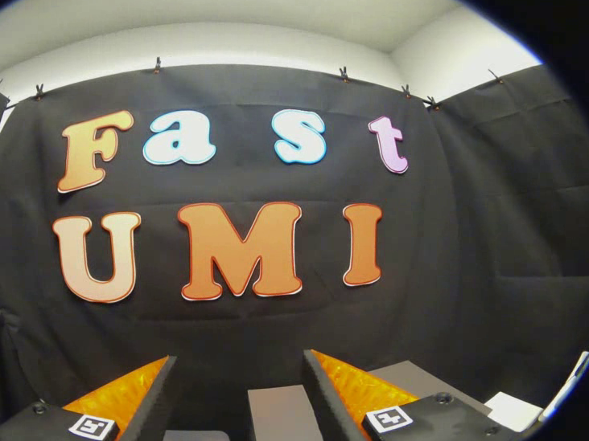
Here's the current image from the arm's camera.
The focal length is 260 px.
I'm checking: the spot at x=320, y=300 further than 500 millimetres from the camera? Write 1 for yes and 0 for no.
1
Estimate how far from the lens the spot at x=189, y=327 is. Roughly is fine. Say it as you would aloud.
Six hundred thirty-two millimetres
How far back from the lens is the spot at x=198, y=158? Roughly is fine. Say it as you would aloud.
Seven hundred twelve millimetres
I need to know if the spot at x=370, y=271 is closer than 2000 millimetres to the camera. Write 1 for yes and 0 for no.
1
